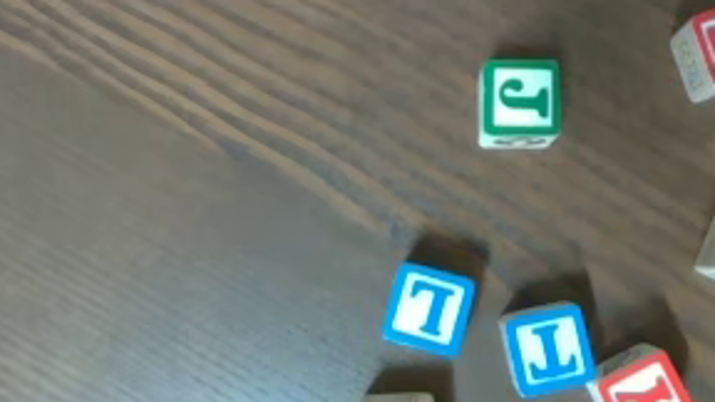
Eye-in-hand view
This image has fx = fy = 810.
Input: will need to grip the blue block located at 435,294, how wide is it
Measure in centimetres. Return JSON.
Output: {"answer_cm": 3.0}
